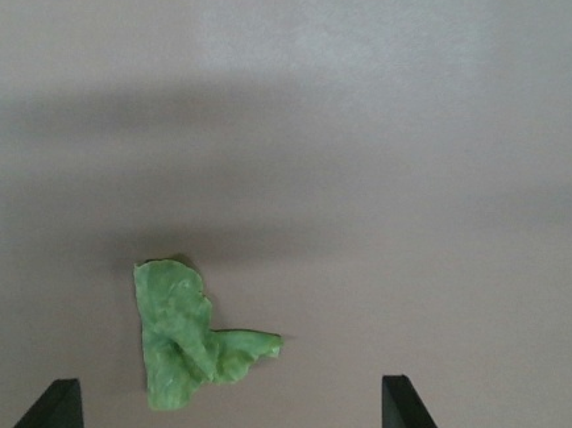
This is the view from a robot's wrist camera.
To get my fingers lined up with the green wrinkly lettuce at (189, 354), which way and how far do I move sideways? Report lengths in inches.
Should be 1.7 inches to the left.
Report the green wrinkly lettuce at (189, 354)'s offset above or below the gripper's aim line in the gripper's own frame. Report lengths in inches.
You'd move 3.0 inches down.
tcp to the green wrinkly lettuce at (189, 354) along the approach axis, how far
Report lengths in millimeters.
About 198 millimeters along the axis.
